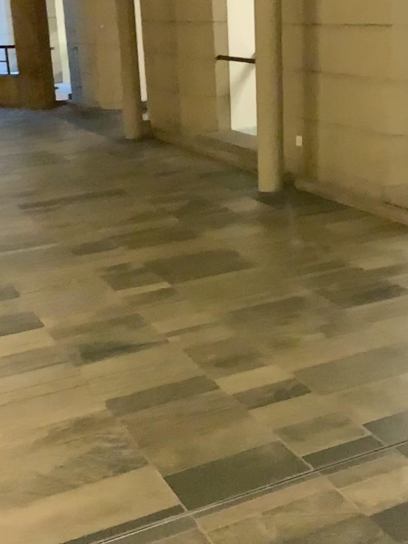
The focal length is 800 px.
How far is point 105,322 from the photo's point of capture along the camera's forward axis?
395 cm

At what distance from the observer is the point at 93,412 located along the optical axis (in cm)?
309

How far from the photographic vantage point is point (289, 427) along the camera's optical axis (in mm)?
2919

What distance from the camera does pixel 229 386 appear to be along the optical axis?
10.7ft

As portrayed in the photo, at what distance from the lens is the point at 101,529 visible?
2405mm

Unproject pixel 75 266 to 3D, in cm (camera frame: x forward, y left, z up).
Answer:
(479, 76, 3)

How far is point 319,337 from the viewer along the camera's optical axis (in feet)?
12.0

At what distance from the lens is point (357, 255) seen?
4767 mm

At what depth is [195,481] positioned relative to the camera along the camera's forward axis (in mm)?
2630

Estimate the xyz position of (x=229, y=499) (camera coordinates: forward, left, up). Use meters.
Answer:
(2.52, -0.08, -0.71)

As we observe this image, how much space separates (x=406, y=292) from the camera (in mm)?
4156
